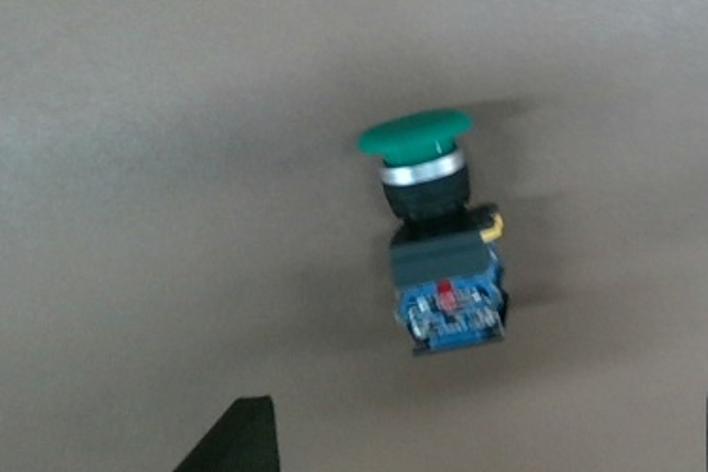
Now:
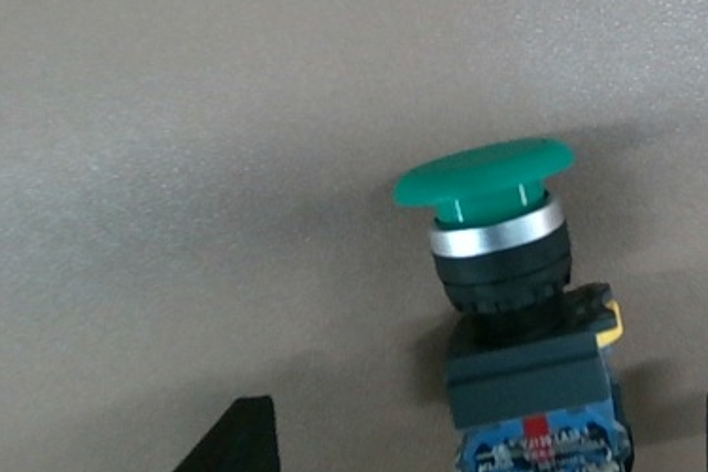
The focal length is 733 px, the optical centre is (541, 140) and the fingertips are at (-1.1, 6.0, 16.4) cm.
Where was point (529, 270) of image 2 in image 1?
[441, 194]
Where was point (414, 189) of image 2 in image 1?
[370, 143]
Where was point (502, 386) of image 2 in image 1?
[424, 263]
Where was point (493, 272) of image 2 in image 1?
[418, 195]
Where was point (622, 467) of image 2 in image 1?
[498, 314]
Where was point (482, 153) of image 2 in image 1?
[414, 119]
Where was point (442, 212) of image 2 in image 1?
[388, 157]
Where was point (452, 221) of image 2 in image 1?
[393, 163]
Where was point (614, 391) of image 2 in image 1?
[496, 267]
